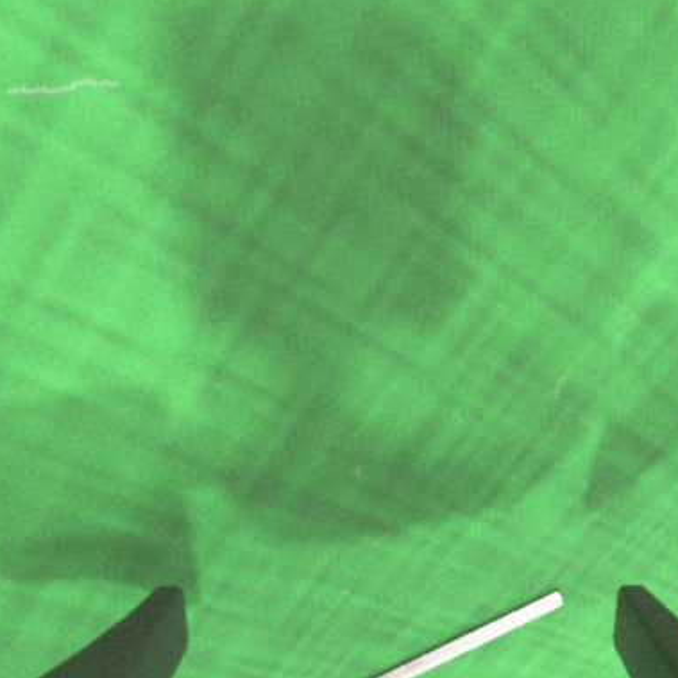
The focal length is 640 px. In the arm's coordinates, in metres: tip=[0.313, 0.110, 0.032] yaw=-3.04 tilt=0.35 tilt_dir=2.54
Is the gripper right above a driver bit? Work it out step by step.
Driver bit: pixel (455, 646)
Going straight down, the gripper lands at: (379, 550)
Error right in the image ≈ 0.017 m
Error up in the image ≈ -0.032 m
Image right, in the arm's axes = (cos(yaw), sin(yaw)) = (cos(-3.04), sin(-3.04)) = (-0.995, -0.101)
Image up, in the arm's axes = (-sin(yaw), cos(yaw)) = (0.101, -0.995)
Move = error right * image right + error up * image up = 0.017 * (-0.995, -0.101) + (-0.032) * (0.101, -0.995) = (-0.020, 0.030) m
New position = tip + move = (0.313, 0.110) + (-0.020, 0.030) = (0.293, 0.140) m
Distance to move = sqrt((-0.020)^2 + 0.030^2) = 0.036 m
Lined up (within 0.02 m)? 0.036 >= 0.02, so no
